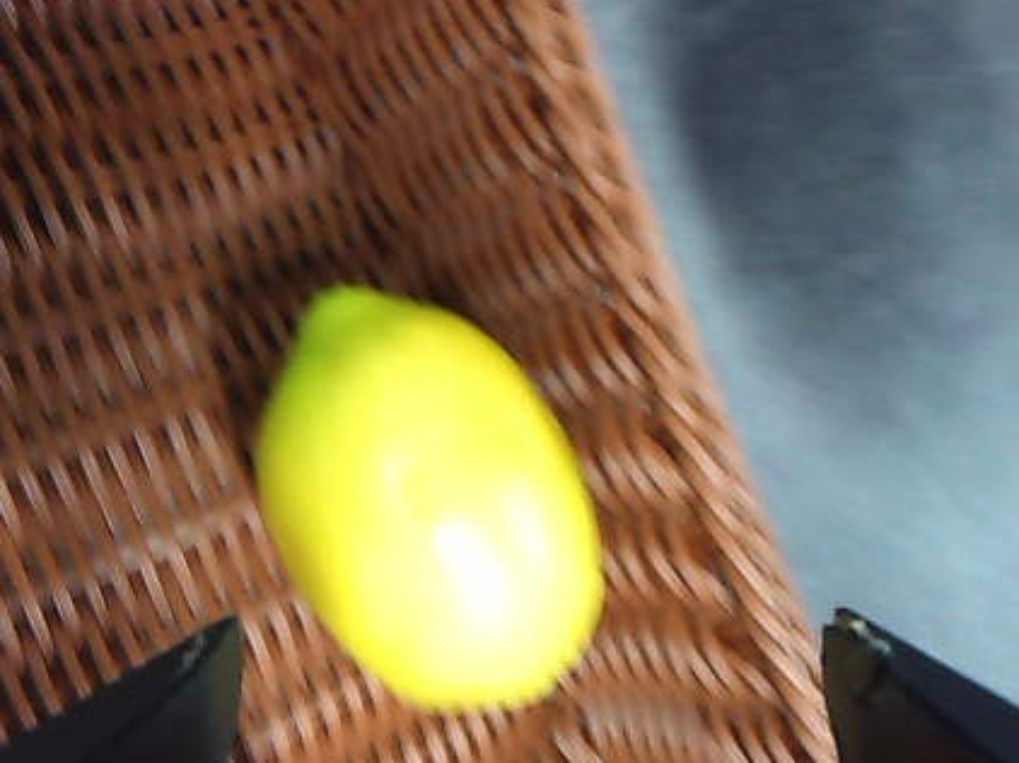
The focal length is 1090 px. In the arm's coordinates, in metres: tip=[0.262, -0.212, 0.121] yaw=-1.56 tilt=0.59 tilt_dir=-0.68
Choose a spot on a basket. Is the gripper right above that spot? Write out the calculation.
Basket: at (112, 332)
Going straight down, the gripper lands at: (411, 616)
Offset right in the image ≈ -0.045 m
Offset up in the image ≈ 0.052 m
Image right, in the arm's axes = (cos(yaw), sin(yaw)) = (cos(-1.56), sin(-1.56)) = (0.011, -1.000)
Image up, in the arm's axes = (-sin(yaw), cos(yaw)) = (1.000, 0.011)
Move = offset right × image right + offset up × image up = -0.045 × (0.011, -1.000) + 0.052 × (1.000, 0.011) = (0.052, 0.046) m
Goal = tip + move = (0.262, -0.212) + (0.052, 0.046) = (0.314, -0.166) m
Length of the move = √(0.052² + 0.046²) = 0.069 m
Lined up (within 0.02 m)? 0.069 ≥ 0.02, so no
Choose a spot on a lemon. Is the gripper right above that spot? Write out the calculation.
Lemon: at (428, 503)
Going straight down, the gripper lands at: (411, 616)
Offset right in the image ≈ 0.001 m
Offset up in the image ≈ 0.018 m
Image right, in the arm's axes = (cos(yaw), sin(yaw)) = (cos(-1.56), sin(-1.56)) = (0.011, -1.000)
Image up, in the arm's axes = (-sin(yaw), cos(yaw)) = (1.000, 0.011)
Move = offset right × image right + offset up × image up = 0.001 × (0.011, -1.000) + 0.018 × (1.000, 0.011) = (0.018, -0.001) m
Goal = tip + move = (0.262, -0.212) + (0.018, -0.001) = (0.280, -0.213) m
Length of the move = √(0.018² + (-0.001)²) = 0.018 m
Lined up (within 0.02 m)? 0.018 < 0.02, so yes
